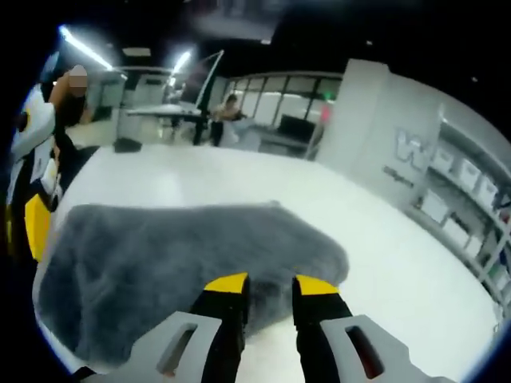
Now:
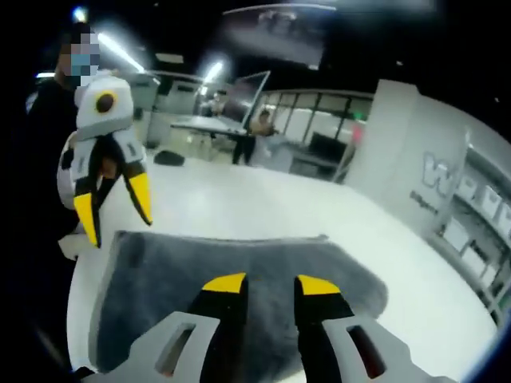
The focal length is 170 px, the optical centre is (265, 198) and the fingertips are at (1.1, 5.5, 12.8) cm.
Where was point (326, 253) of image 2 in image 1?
[270, 216]
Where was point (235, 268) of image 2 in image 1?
[176, 234]
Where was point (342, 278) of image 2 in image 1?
[289, 242]
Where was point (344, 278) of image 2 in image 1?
[291, 241]
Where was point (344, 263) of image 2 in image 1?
[291, 226]
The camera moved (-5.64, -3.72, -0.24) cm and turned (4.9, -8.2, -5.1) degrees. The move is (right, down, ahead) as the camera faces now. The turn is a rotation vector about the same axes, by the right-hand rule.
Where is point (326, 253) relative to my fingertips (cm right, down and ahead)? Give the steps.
Same point in image 1: (270, 216)
Lens distortion: too large to triangulate
Depth by eye ≈ 25.8 cm
Right of the camera ≈ 9.9 cm
Down from the camera ≈ 9.0 cm
Offset = (right, down, depth) - fingertips = (9.9, 9.0, 25.8) - (1.1, 5.5, 12.8) = (8.8, 3.5, 13.0) cm
Between the fingers? no
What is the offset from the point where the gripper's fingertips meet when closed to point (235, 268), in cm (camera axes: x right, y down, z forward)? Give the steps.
Same point in image 1: (176, 234)
Lens distortion: too large to triangulate
Depth by eye ≈ 19.1 cm
Right of the camera ≈ -3.6 cm
Down from the camera ≈ 8.4 cm
Offset = (right, down, depth) - fingertips = (-3.6, 8.4, 19.1) - (1.1, 5.5, 12.8) = (-4.7, 2.9, 6.3) cm
Between the fingers? no
